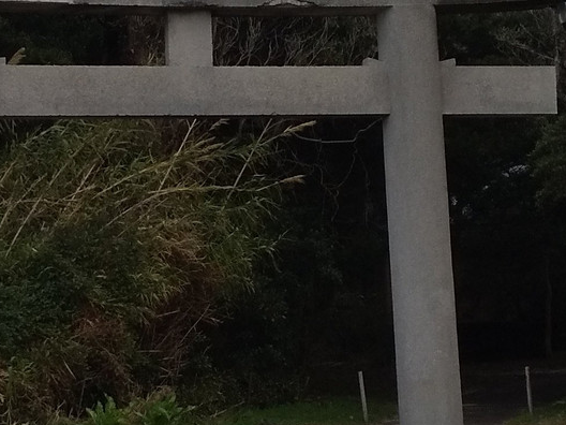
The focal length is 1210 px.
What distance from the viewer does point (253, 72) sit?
8.34m

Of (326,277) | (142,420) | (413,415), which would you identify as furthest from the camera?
(326,277)

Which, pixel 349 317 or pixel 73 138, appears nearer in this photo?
pixel 73 138

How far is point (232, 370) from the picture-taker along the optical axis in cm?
1845

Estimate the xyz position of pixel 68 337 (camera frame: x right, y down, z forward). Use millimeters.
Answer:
(-2620, 1520, 14587)

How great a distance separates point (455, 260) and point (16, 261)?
15.9 meters

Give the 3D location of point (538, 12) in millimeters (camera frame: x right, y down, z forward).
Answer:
(4629, -3621, 22918)

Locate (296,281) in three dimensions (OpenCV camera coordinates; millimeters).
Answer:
(228, 1182, 20764)

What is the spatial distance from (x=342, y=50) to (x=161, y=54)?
3081 mm

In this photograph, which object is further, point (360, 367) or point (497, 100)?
point (360, 367)

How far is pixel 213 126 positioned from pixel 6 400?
606 cm

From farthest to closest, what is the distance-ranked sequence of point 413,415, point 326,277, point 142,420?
point 326,277, point 142,420, point 413,415

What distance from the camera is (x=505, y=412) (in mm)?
19103

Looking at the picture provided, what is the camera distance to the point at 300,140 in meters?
22.1

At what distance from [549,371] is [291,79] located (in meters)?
20.5

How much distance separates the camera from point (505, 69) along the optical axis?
8.81m

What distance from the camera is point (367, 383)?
22.8m

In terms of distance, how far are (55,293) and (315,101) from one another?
712 centimetres

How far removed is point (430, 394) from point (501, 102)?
2.12m

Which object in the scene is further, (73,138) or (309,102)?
(73,138)

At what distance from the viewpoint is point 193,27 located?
8359 mm

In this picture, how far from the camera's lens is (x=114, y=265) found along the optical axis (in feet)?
49.7

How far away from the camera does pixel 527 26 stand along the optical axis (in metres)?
22.7
